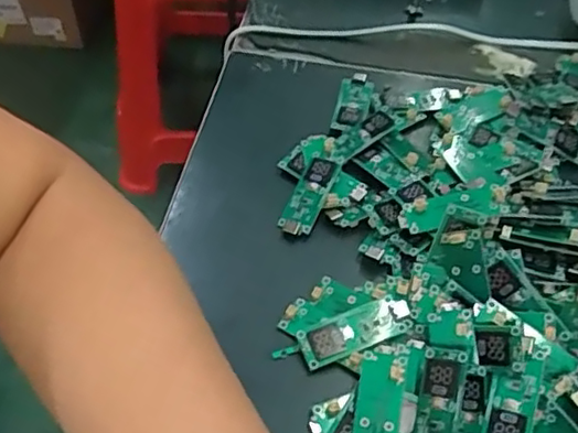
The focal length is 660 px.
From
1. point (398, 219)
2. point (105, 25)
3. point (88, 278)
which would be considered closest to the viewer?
point (88, 278)

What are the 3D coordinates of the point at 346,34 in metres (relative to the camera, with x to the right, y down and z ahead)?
(0.038, -0.119, 0.446)

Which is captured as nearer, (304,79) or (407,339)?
(407,339)

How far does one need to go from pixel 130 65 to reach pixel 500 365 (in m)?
1.03

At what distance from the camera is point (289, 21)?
0.45 m

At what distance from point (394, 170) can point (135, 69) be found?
91.0cm

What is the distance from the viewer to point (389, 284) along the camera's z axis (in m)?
0.31

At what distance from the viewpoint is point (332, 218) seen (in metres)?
0.34

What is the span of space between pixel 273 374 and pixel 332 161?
12.1 cm

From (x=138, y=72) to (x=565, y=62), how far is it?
2.900 ft

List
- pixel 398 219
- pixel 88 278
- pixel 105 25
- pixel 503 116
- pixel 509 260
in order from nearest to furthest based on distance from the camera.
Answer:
pixel 88 278
pixel 509 260
pixel 398 219
pixel 503 116
pixel 105 25

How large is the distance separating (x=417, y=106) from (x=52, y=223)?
22.9 cm

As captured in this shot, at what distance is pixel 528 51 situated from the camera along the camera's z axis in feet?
1.44

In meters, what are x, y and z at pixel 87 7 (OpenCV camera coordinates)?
(-0.442, -0.457, 1.476)

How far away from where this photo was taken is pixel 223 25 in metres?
1.43

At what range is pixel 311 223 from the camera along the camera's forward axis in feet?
1.12

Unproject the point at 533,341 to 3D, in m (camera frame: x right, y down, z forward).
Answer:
(0.101, 0.052, 0.272)

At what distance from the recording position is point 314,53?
0.44m

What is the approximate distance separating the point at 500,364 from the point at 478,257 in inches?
1.93

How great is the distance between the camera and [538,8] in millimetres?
464

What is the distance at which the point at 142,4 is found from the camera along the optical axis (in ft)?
3.55

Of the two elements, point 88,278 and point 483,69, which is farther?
point 483,69

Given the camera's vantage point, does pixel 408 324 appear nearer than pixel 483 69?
Yes
